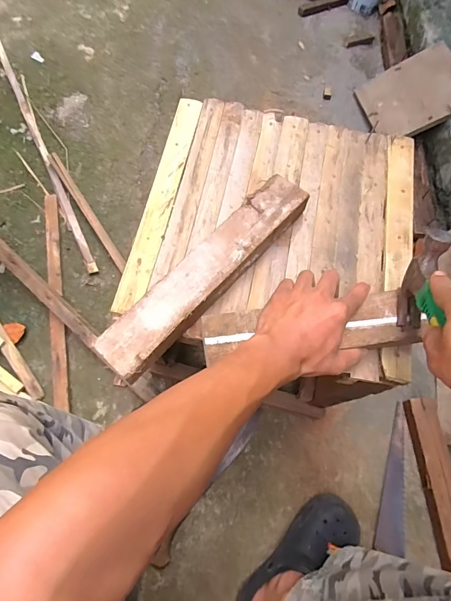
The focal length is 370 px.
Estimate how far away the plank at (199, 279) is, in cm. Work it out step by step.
Edge pixels: (109, 367), (297, 185)
Real size ≈ 32.4 cm
Size in pixels = √((297 - 109)² + (367 - 185)²) = 262 px
Distance = focal length · real size / size in pixels = 370 · 32.4 / 262 = 45.8 cm
